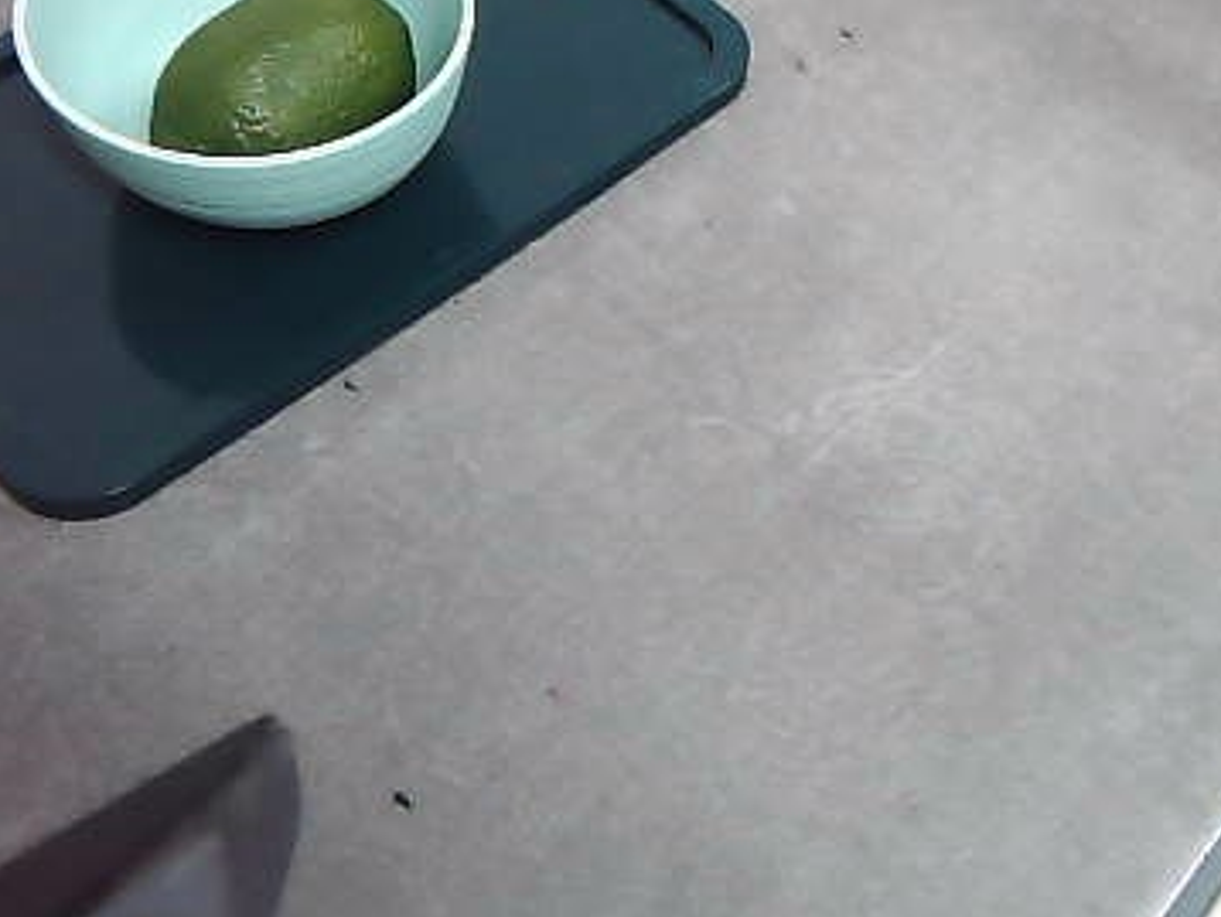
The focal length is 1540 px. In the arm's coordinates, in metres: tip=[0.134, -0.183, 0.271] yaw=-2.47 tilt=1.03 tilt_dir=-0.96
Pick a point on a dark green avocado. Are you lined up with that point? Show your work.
Dark green avocado: pixel (288, 66)
Spot straight below the gripper: below the picture
Offset right in the picture ≈ -0.135 m
Offset up in the picture ≈ 0.285 m
Picture right, in the arm's axes = (cos(yaw), sin(yaw)) = (cos(-2.47), sin(-2.47)) = (-0.783, -0.622)
Picture up, in the arm's axes = (-sin(yaw), cos(yaw)) = (0.622, -0.783)
Move = offset right * picture right + offset up * picture up = -0.135 * (-0.783, -0.622) + 0.285 * (0.622, -0.783) = (0.283, -0.139) m
Target = tip + move = (0.134, -0.183) + (0.283, -0.139) = (0.417, -0.322) m
Distance to move = sqrt(0.283^2 + (-0.139)^2) = 0.315 m
Lined up (within 0.02 m)? 0.315 >= 0.02, so no
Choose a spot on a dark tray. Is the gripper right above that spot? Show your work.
Dark tray: pixel (80, 332)
Spot straight below the gripper: below the picture
Offset right in the picture ≈ -0.188 m
Offset up in the picture ≈ 0.228 m
Picture right, in the arm's axes = (cos(yaw), sin(yaw)) = (cos(-2.47), sin(-2.47)) = (-0.783, -0.622)
Picture up, in the arm's axes = (-sin(yaw), cos(yaw)) = (0.622, -0.783)
Move = offset right * picture right + offset up * picture up = -0.188 * (-0.783, -0.622) + 0.228 * (0.622, -0.783) = (0.289, -0.062) m
Target = tip + move = (0.134, -0.183) + (0.289, -0.062) = (0.423, -0.245) m
Distance to move = sqrt(0.289^2 + (-0.062)^2) = 0.296 m
Lined up (within 0.02 m)? 0.296 >= 0.02, so no
